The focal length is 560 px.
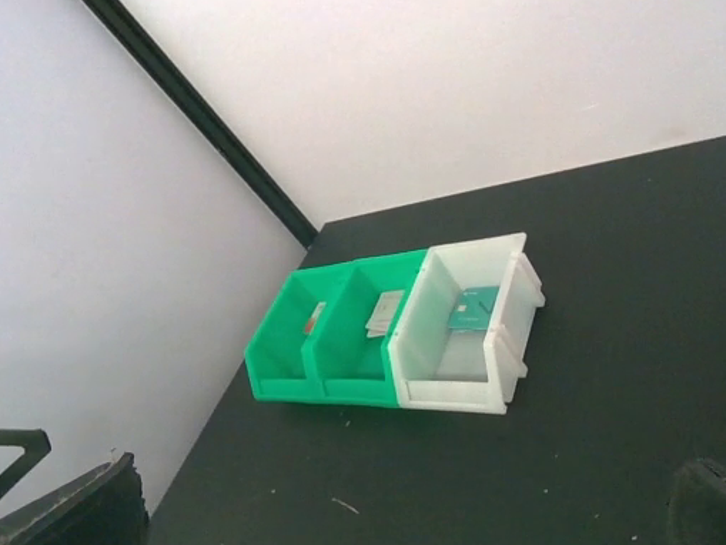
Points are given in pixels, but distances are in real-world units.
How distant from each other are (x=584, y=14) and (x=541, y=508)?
50.0 cm

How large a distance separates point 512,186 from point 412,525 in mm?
474

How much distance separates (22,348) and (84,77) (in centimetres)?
37.9

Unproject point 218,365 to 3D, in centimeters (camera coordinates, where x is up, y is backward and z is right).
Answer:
(-15.0, -90.3, -23.1)

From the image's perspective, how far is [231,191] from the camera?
960 mm

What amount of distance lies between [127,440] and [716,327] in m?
0.736

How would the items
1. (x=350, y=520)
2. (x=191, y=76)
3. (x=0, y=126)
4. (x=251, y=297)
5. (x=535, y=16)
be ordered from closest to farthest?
(x=350, y=520) < (x=535, y=16) < (x=0, y=126) < (x=191, y=76) < (x=251, y=297)

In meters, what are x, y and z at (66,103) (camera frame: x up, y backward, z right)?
(0.228, -0.778, -0.400)

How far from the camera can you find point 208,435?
785 millimetres

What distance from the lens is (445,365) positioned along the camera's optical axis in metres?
0.607

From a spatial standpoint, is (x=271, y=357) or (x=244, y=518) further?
(x=271, y=357)

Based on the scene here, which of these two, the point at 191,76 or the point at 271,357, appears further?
the point at 191,76

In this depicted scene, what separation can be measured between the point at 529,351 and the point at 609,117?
1.040 ft

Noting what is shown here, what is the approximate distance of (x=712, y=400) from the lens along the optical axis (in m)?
0.419

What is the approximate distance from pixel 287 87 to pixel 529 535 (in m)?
0.678

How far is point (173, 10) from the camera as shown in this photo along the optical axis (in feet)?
2.659

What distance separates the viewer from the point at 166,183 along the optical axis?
87.2 centimetres

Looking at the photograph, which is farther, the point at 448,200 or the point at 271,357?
the point at 448,200

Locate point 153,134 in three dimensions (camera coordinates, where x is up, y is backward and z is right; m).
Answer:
(0.207, -0.865, -0.316)

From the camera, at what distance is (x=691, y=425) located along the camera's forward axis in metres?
0.416

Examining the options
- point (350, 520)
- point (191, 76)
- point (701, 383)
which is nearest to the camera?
point (701, 383)

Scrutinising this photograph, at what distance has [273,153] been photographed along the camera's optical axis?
0.961 meters

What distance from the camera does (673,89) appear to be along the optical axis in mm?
611
